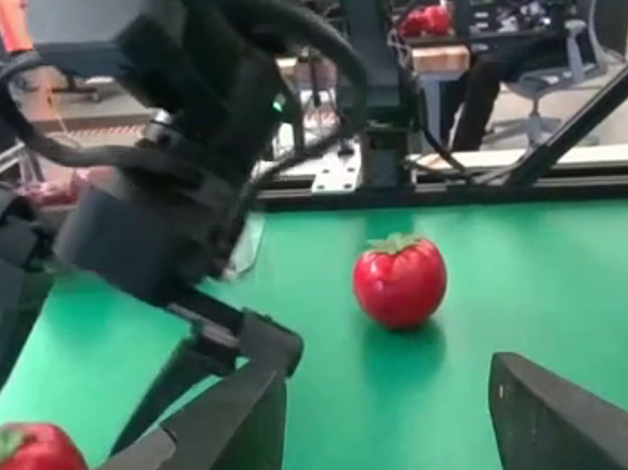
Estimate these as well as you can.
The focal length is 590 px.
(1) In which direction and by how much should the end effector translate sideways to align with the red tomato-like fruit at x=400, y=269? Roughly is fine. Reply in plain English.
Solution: Looks like 1 in right.
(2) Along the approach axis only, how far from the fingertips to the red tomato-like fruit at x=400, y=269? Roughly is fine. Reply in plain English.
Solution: 12 in.
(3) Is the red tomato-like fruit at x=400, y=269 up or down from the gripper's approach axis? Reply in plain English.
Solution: Move the gripper down.
